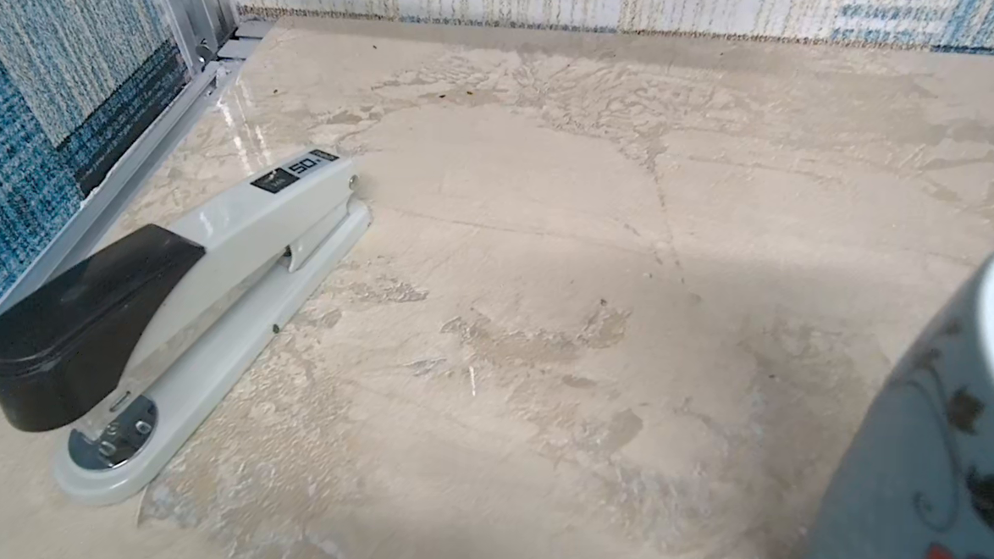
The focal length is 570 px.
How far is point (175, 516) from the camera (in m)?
0.185
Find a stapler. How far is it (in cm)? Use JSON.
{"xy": [121, 351], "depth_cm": 17.5}
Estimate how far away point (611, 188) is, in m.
0.279
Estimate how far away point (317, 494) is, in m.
0.188
